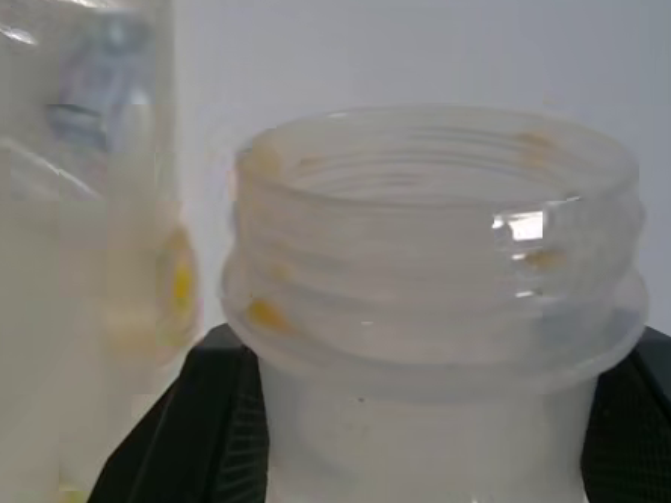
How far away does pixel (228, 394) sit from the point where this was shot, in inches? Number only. 2.7
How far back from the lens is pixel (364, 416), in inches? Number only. 2.9
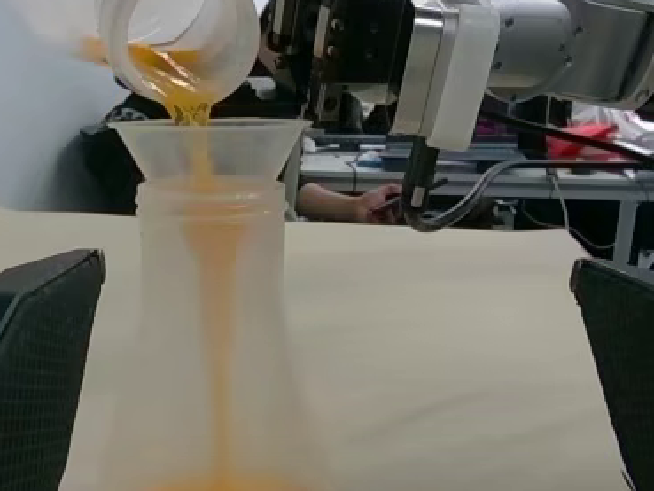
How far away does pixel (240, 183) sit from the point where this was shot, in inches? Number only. 7.7
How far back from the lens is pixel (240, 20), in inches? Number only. 8.6
